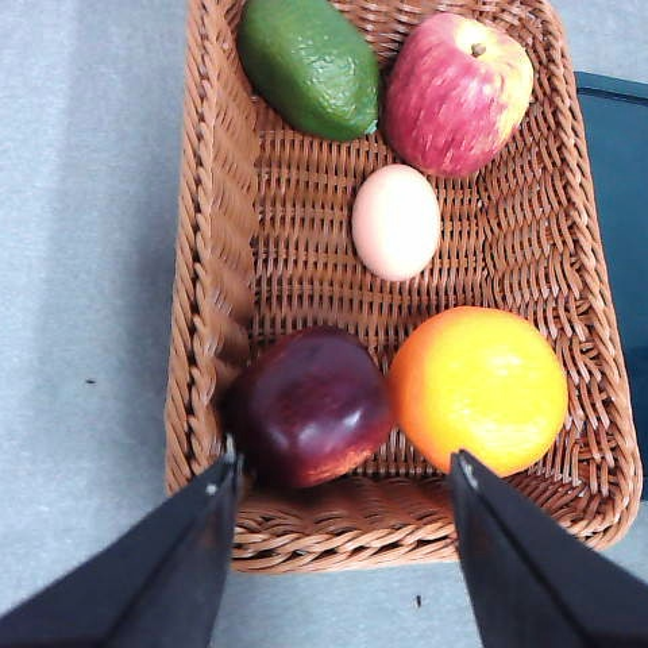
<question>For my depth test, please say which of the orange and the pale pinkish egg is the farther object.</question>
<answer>pale pinkish egg</answer>
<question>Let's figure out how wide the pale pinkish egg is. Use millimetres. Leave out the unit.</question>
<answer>42</answer>
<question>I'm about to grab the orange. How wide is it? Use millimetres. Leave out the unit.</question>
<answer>74</answer>
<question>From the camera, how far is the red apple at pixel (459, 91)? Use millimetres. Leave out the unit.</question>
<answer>285</answer>
